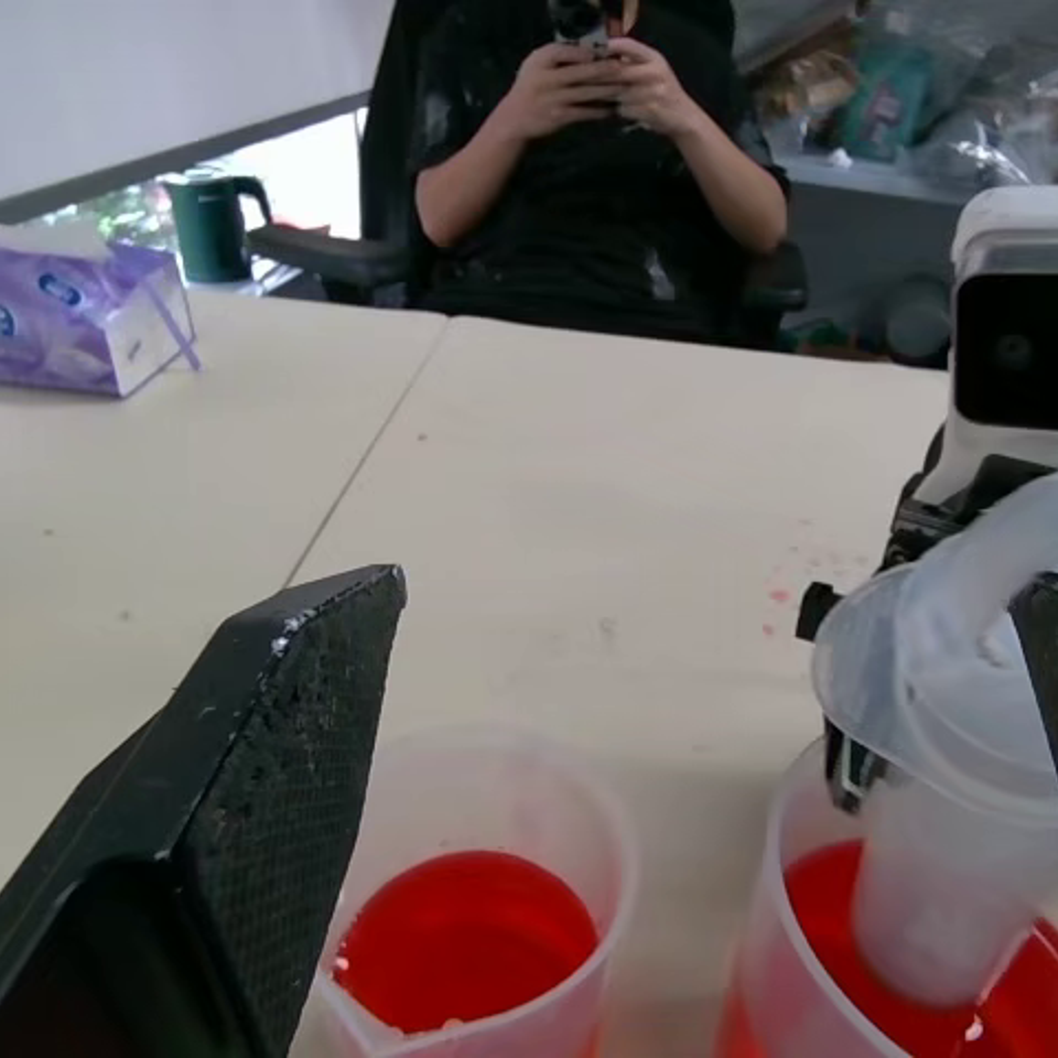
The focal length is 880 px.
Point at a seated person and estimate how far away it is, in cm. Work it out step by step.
Pixel: (600, 153)
Endpoints: (410, 162), (782, 173)
Span in the image = √((782 - 410)² + (173 - 162)²) = 372 px
Real span ≈ 45.2 cm
Distance = focal length × real span / span in the image = 880 × 45.2 / 372 = 106.9 cm
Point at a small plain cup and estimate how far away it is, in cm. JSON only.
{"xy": [481, 926], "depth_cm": 23.4}
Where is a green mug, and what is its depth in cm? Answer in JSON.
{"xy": [212, 221], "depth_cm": 138.8}
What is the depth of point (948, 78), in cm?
133.7
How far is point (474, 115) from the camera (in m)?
1.03
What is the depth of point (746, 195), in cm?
101.9
